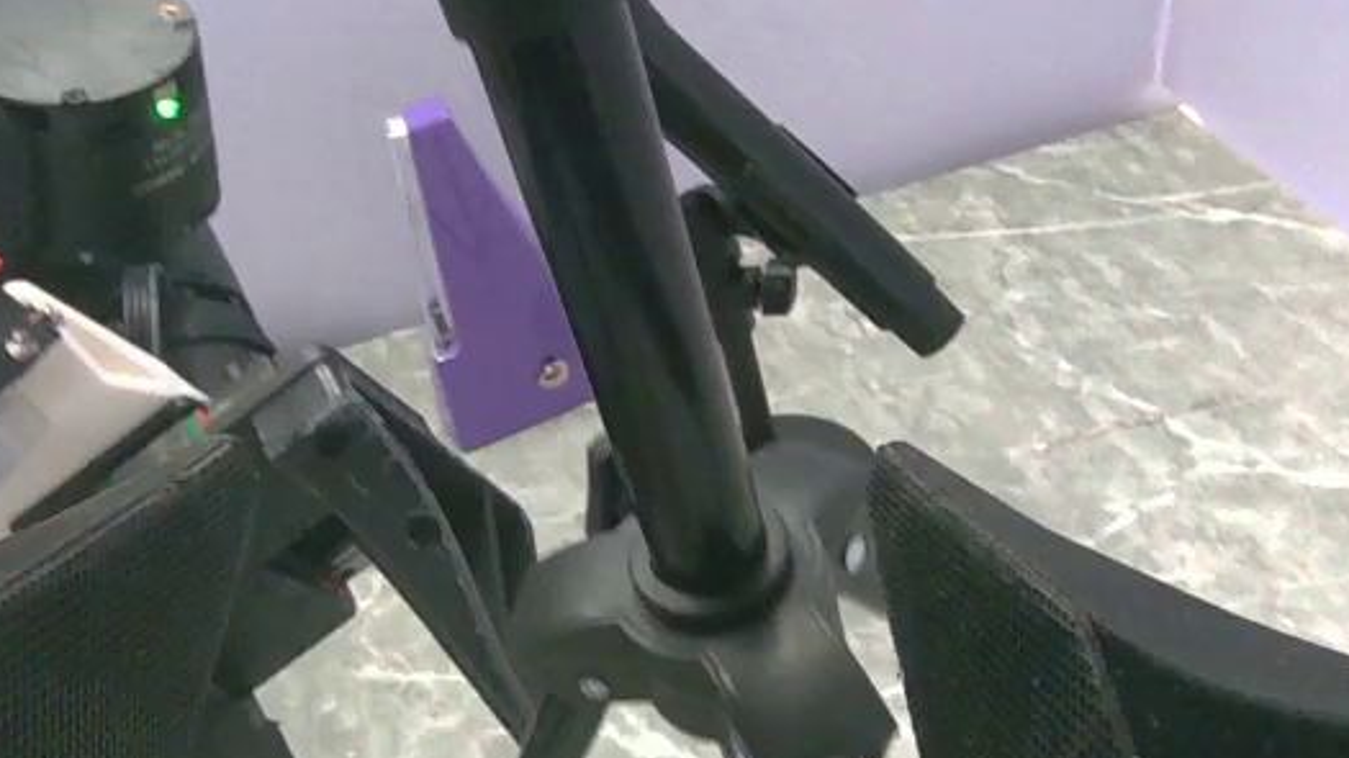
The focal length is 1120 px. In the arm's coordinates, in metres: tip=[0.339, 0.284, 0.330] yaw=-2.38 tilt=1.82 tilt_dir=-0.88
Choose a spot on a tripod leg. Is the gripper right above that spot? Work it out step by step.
Tripod leg: at (566, 720)
Spot straight below the gripper: (639, 677)
Error right in the image: about -0.018 m
Error up in the image: about 0.010 m (as if seen from straight overhead; perspective puts the point's pixel below the landing spot)
Image right, in the arm's axes = (cos(yaw), sin(yaw)) = (cos(-2.38), sin(-2.38)) = (-0.724, -0.690)
Image up, in the arm's axes = (-sin(yaw), cos(yaw)) = (0.690, -0.724)
Move = error right * image right + error up * image up = -0.018 * (-0.724, -0.690) + 0.010 * (0.690, -0.724) = (0.020, 0.005) m
New position = tip + move = (0.339, 0.284) + (0.020, 0.005) = (0.359, 0.289) m
Length of the move = sqrt(0.020^2 + 0.005^2) = 0.021 m
Lined up (within 0.02 m)? 0.021 >= 0.02, so no
